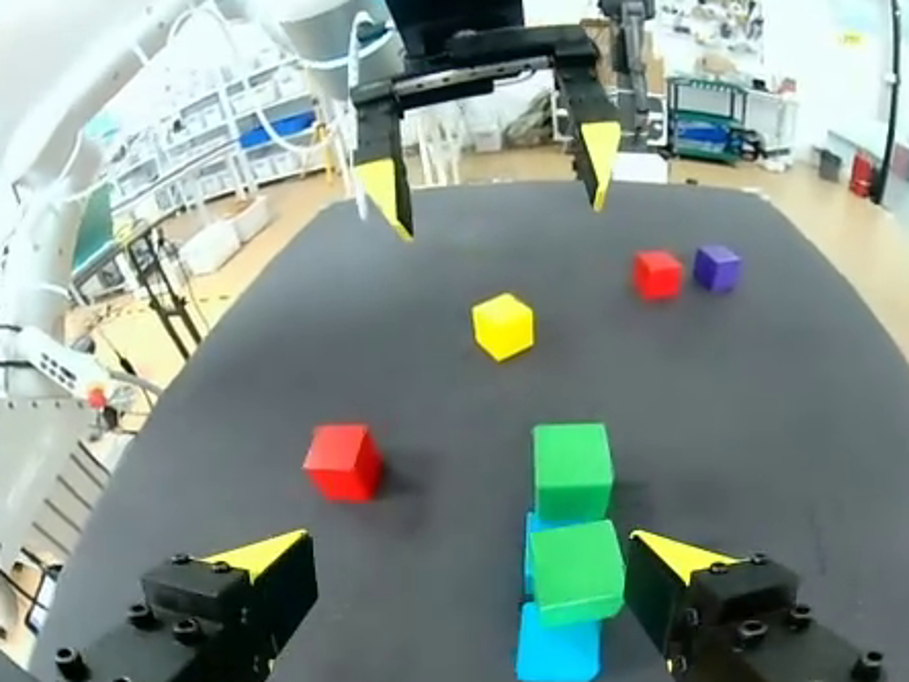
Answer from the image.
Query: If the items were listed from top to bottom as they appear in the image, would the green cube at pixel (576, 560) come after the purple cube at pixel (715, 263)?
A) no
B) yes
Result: B)
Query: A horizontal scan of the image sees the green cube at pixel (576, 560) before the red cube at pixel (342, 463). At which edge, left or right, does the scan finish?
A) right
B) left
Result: B)
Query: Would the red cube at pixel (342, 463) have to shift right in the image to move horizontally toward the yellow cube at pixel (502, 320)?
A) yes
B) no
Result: A)
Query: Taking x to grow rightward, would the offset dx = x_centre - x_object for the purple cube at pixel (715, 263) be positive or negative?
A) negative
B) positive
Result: A)
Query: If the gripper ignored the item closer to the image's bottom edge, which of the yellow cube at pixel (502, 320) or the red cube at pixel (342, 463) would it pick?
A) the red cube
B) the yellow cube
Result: B)
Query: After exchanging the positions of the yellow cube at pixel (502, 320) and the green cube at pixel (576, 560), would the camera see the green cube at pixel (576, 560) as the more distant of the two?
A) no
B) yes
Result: B)
